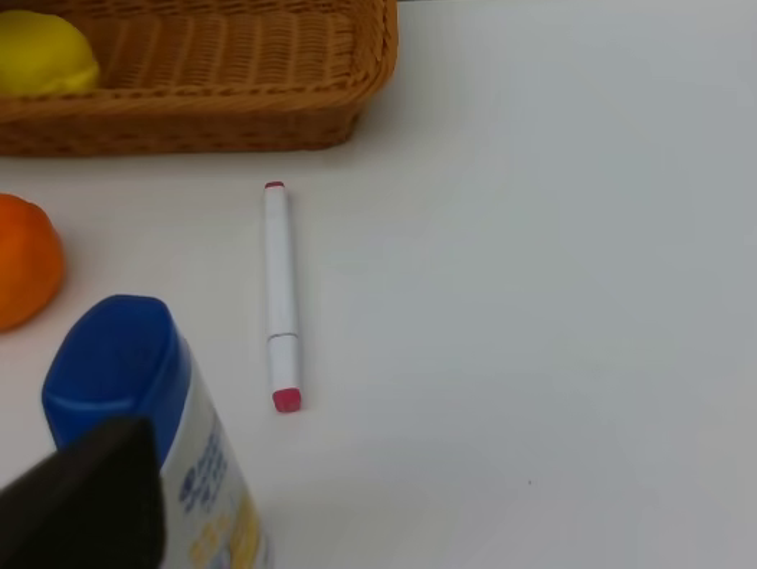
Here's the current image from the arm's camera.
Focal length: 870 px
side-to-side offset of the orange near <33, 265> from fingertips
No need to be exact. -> I'd say 8 inches to the left.
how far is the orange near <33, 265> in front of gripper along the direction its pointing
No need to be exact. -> Close to 12 inches.
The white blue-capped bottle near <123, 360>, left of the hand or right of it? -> Hmm, left.
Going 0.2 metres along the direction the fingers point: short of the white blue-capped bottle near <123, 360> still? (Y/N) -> N
